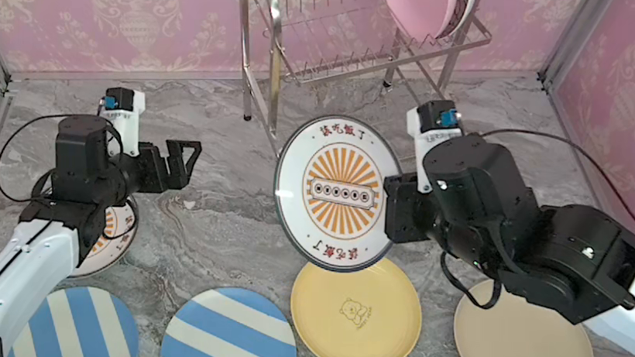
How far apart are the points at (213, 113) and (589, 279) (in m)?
0.824
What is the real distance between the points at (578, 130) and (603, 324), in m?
0.861
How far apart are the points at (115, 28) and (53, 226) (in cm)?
65.0
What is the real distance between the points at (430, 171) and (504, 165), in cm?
5.8
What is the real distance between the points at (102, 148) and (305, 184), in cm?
27.5
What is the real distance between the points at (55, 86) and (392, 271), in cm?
77.7
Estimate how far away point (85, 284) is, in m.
0.934
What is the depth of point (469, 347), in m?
0.856
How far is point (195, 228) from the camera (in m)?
1.003
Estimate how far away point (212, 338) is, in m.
0.874
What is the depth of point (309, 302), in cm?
91.3
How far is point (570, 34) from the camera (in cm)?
116.7
